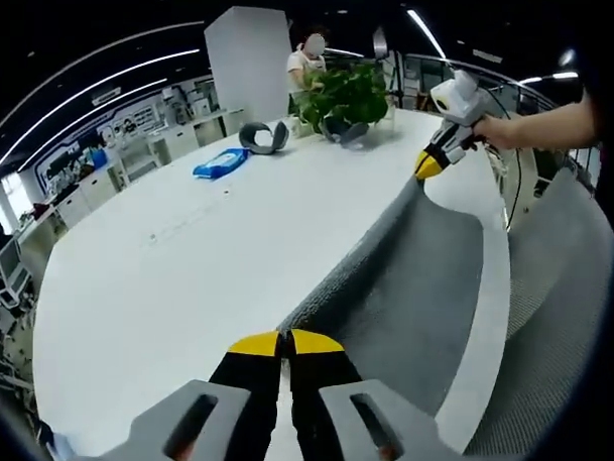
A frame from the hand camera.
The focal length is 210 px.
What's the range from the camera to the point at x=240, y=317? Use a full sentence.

The depth of the point at x=240, y=317 is 8.9 inches.

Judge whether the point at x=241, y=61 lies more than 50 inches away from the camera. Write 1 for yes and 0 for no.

1

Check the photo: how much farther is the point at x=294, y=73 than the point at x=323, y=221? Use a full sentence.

The depth of the point at x=294, y=73 minus the depth of the point at x=323, y=221 comes out to 35.2 inches.

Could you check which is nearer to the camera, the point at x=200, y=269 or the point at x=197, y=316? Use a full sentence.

Weighing the point at x=200, y=269 against the point at x=197, y=316 for camera distance, the nearer is the point at x=197, y=316.

